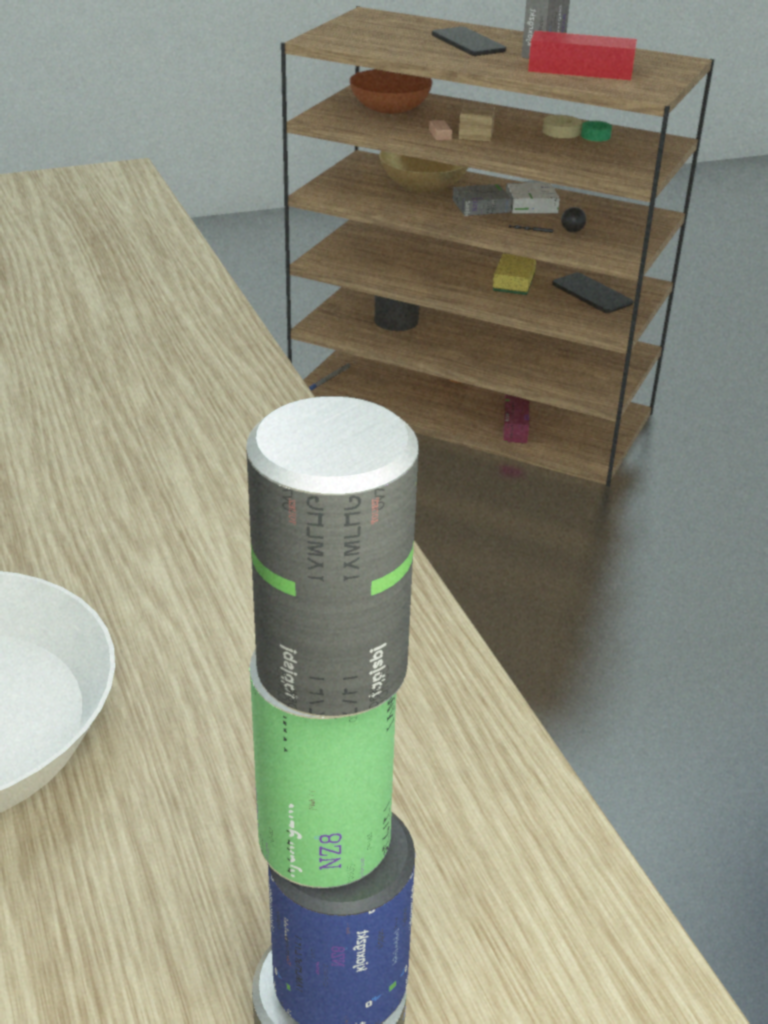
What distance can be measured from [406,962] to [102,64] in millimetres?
2672

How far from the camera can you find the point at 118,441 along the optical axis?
119.0cm

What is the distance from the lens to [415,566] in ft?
3.43

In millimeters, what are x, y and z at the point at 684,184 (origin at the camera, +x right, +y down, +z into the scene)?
(833, -908, 3465)

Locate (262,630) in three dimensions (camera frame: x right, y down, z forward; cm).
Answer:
(-5.0, 4.9, 51.4)

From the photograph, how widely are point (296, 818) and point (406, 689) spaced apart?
357 mm

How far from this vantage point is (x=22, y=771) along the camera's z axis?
2.772ft

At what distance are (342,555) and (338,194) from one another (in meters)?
1.87

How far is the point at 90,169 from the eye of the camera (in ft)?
5.78

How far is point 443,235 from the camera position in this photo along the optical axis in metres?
2.13

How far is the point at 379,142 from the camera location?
6.856ft

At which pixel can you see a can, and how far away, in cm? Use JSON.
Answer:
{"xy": [322, 789], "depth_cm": 55.8}

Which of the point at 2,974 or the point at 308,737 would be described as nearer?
the point at 308,737

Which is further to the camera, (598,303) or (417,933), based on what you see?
(598,303)

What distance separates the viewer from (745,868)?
1562 mm

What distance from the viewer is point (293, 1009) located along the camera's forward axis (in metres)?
0.66

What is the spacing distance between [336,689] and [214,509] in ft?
2.00
